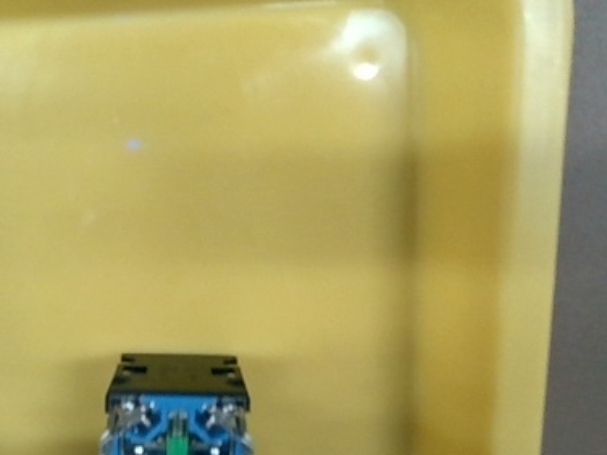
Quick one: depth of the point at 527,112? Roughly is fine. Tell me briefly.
Looks like 150 millimeters.
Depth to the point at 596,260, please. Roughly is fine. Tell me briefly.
Roughly 192 millimeters from the viewpoint.
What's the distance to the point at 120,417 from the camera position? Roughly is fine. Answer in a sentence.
The camera is 142 millimeters from the point at 120,417.
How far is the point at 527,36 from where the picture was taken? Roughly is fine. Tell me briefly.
Roughly 146 millimeters from the viewpoint.
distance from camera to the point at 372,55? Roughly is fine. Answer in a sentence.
Its depth is about 167 millimeters.
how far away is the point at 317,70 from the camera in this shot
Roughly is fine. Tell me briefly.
Somewhere near 165 millimeters.
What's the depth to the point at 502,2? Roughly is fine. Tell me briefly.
About 146 millimeters from the camera.
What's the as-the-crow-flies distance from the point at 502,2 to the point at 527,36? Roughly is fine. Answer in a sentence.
The distance is about 9 millimeters.
